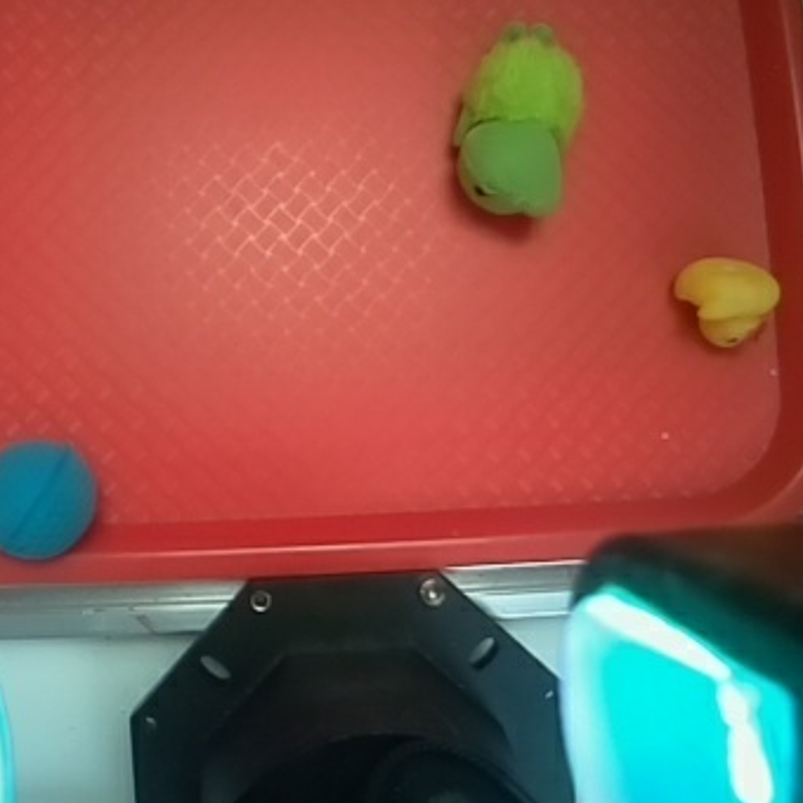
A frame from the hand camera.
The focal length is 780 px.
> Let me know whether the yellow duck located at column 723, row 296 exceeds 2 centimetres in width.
yes
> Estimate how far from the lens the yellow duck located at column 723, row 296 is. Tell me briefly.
Roughly 29.4 centimetres from the viewpoint.
